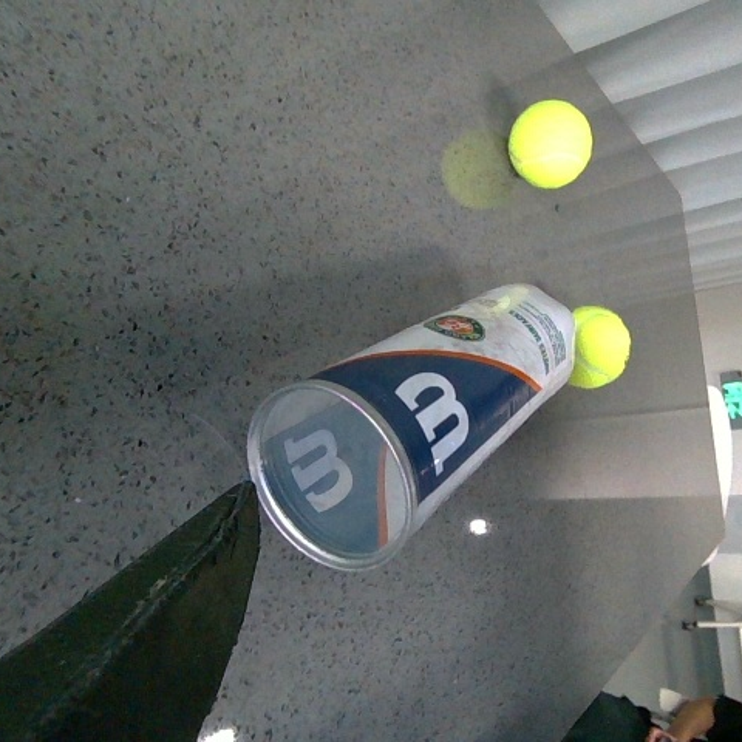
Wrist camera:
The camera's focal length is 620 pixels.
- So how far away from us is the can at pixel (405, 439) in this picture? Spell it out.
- Nineteen centimetres
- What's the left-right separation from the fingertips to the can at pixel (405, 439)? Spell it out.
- Two centimetres left
